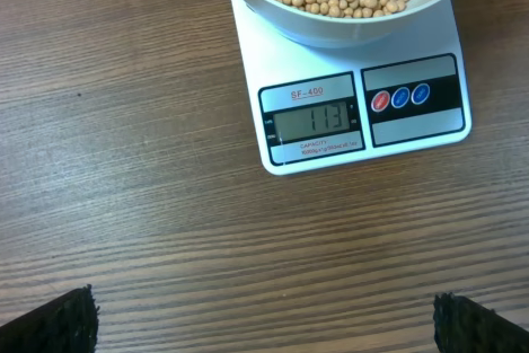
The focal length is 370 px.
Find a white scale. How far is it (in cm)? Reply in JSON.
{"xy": [368, 102], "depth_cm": 25.6}
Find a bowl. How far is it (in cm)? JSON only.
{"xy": [320, 31], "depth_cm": 19.1}
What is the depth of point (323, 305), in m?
0.27
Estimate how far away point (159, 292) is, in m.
0.27
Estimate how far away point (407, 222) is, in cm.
27.3
